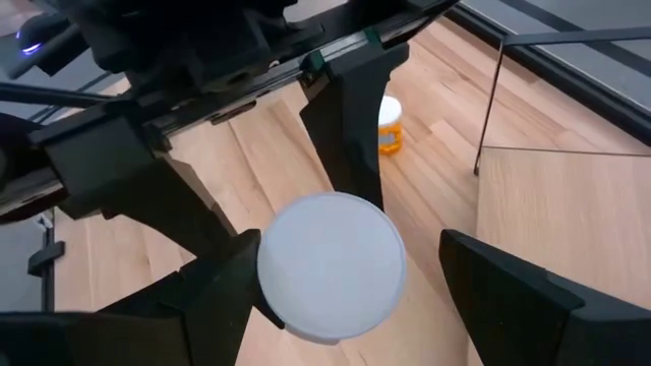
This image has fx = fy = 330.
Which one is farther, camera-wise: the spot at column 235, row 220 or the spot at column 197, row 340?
the spot at column 235, row 220
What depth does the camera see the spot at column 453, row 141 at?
416mm
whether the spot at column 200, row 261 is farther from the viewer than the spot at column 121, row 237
nope
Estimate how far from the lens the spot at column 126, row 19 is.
83mm
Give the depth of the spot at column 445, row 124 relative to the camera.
431mm
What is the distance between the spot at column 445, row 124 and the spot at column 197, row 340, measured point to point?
426mm
